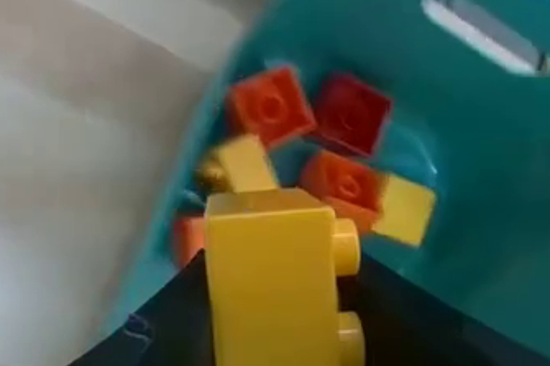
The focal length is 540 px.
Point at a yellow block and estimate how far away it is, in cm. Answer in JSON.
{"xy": [404, 199], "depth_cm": 26.7}
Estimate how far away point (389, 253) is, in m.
0.294
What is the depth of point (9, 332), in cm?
23.9
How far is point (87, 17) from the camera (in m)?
0.242
